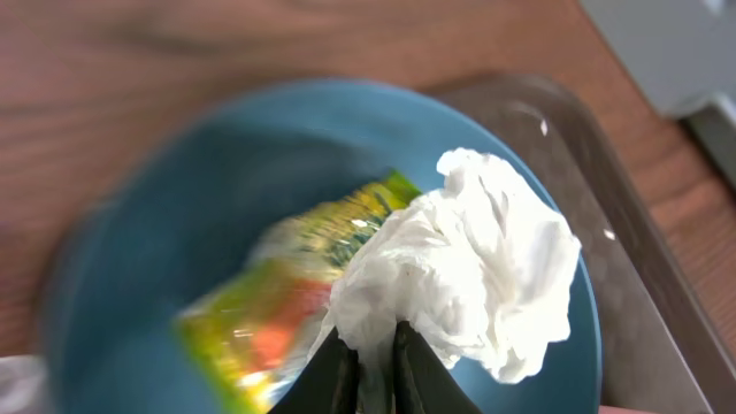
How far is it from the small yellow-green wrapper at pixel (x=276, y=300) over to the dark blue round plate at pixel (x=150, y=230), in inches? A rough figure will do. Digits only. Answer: 2
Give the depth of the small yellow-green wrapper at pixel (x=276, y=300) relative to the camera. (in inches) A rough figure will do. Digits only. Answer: 6
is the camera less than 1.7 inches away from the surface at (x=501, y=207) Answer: No
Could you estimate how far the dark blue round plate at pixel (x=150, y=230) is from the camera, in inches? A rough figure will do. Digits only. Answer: 6
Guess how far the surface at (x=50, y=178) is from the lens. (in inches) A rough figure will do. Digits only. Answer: 7
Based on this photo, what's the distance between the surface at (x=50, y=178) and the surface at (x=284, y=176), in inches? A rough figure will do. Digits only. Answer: 5
